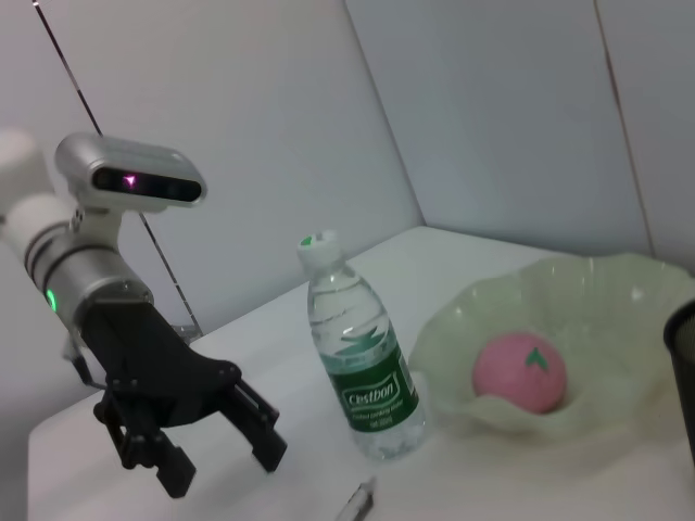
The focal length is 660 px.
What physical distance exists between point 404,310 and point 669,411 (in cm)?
33.9

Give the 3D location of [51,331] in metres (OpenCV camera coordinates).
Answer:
(-0.379, 0.087, 0.829)

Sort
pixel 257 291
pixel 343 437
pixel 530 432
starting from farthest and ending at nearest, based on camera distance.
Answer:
pixel 257 291 → pixel 343 437 → pixel 530 432

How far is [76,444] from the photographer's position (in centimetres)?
72.6

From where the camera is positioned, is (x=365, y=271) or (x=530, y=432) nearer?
(x=530, y=432)

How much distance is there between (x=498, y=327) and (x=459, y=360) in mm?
56

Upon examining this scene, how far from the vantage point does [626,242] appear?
2.211 ft

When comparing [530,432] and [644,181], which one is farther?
[644,181]

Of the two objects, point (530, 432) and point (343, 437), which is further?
point (343, 437)

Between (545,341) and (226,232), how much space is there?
1.776 feet

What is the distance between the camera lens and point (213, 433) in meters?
0.641

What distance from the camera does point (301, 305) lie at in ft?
2.869

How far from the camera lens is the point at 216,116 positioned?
0.881 m

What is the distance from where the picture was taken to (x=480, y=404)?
43.7cm

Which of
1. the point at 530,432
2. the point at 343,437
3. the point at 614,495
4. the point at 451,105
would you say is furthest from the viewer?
the point at 451,105

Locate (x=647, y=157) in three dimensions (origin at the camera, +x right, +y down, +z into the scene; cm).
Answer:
(26.6, -9.5, 60.3)

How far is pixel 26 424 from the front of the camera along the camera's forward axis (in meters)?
0.830

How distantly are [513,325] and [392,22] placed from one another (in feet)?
1.508

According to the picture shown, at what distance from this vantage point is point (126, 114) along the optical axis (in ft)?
2.751

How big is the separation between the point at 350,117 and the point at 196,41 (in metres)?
0.233

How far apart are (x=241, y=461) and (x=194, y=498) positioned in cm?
4.8

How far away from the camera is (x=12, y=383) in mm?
816

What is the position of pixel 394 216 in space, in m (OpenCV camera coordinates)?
(0.061, -0.070, 1.006)
